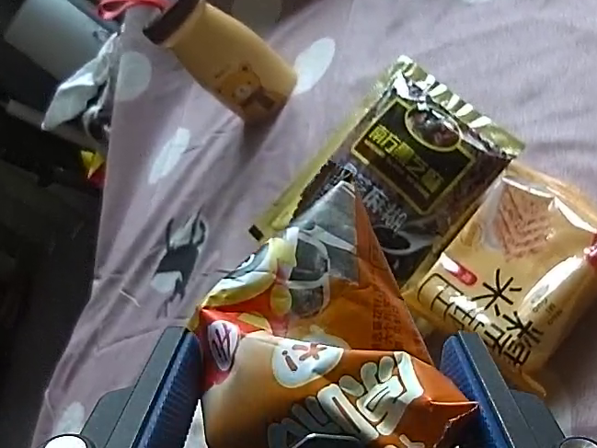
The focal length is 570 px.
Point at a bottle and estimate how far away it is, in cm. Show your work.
Location: (225, 54)
Edge pixels: (200, 83), (247, 27)
Size in pixels = sqrt((247 - 200)^2 + (83 - 27)^2) = 73 px
Real size: about 6.5 cm
Distance = focal length * real size / size in pixels = 570 * 6.5 / 73 = 50.8 cm
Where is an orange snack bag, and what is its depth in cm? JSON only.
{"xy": [327, 357], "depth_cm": 10.4}
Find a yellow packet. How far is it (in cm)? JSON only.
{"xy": [533, 258], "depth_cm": 20.9}
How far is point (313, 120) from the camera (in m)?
0.452
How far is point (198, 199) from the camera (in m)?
0.507
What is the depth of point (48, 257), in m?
2.257
